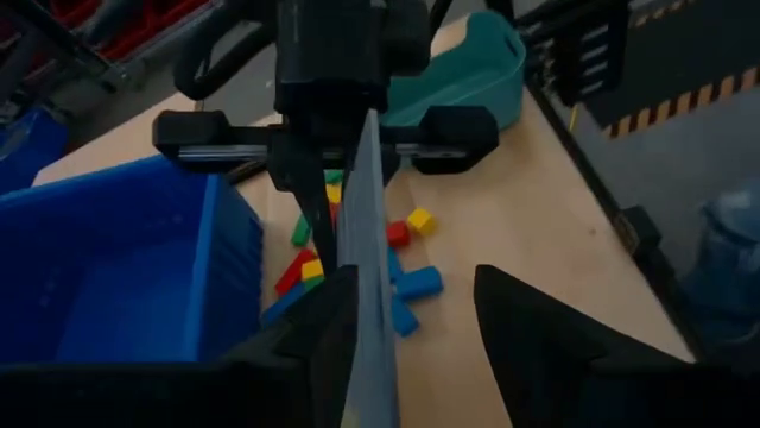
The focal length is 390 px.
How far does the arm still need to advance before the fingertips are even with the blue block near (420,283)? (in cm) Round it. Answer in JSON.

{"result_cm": 38}

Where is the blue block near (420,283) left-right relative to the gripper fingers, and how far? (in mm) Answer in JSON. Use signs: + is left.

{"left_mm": -43}

